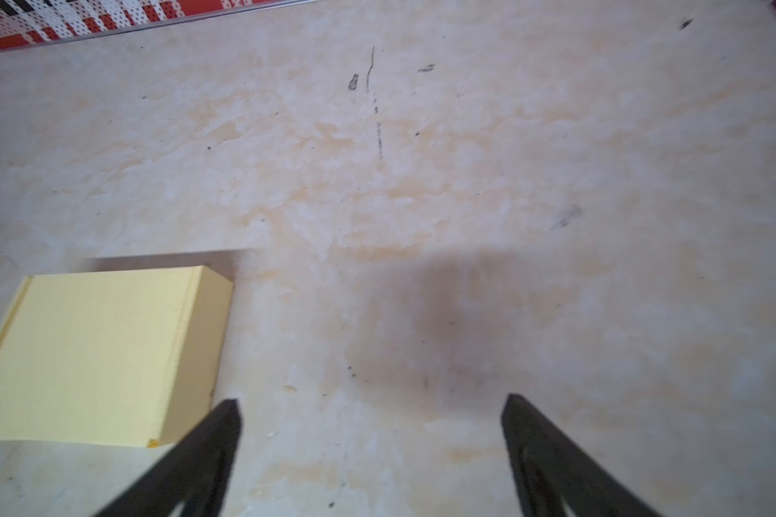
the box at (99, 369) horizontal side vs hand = left
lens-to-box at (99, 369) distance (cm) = 19
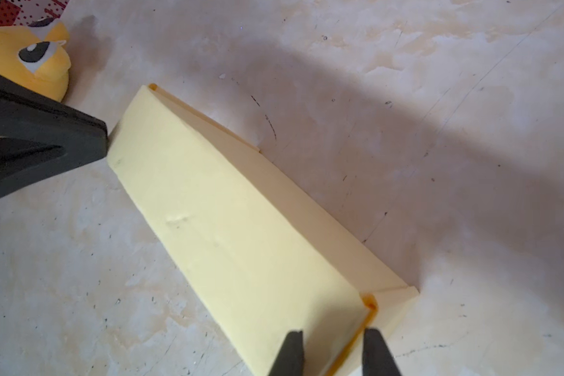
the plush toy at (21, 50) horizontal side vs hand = left
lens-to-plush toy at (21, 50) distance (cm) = 32
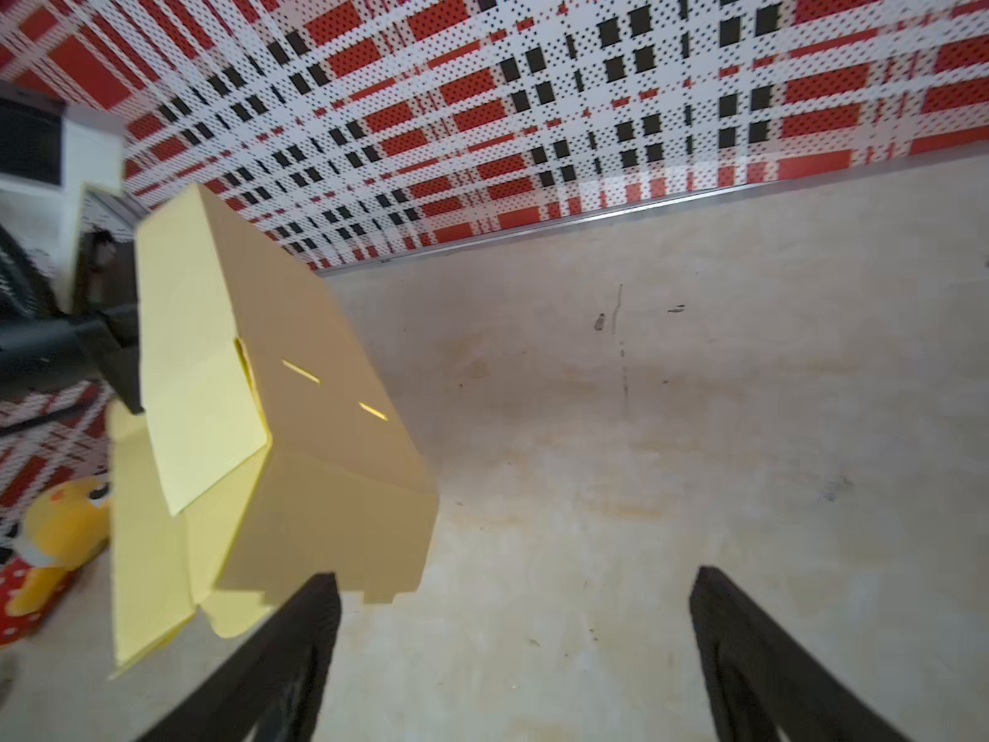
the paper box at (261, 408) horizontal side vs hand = left
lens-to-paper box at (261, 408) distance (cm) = 13
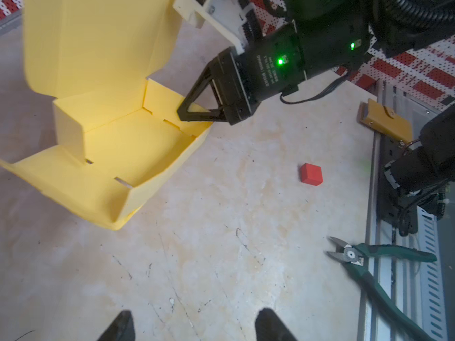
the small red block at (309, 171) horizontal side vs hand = right
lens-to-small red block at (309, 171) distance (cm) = 40
